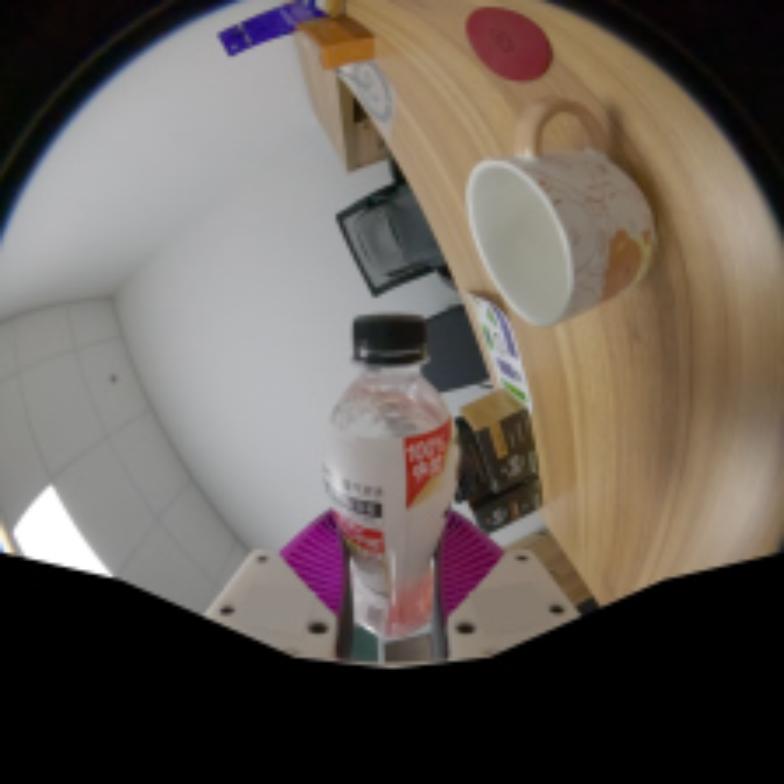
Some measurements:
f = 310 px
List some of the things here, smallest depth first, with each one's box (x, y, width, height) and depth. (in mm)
white ceramic mug: [466, 98, 188, 228]; 95 mm
black cardboard box: [462, 388, 77, 106]; 471 mm
black cardboard box: [472, 476, 70, 56]; 540 mm
black chair: [336, 161, 116, 137]; 1047 mm
black chair: [424, 304, 66, 88]; 1392 mm

